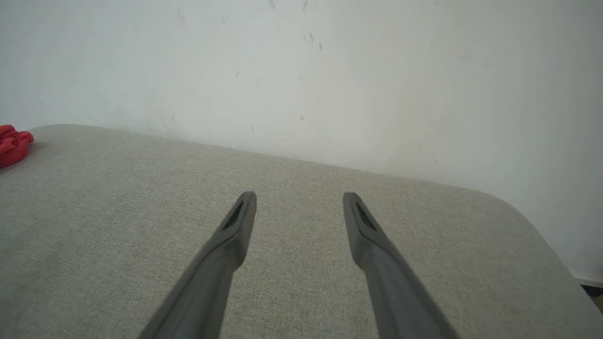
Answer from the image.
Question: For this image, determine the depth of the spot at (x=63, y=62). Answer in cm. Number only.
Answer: 61.4

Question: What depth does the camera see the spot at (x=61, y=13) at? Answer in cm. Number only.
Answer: 53.5

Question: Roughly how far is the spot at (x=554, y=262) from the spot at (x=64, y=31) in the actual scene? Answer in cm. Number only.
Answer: 109.4

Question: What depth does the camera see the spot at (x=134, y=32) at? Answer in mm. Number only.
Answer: 522

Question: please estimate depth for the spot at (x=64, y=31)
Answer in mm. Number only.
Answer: 560

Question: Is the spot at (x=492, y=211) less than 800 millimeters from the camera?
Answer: Yes

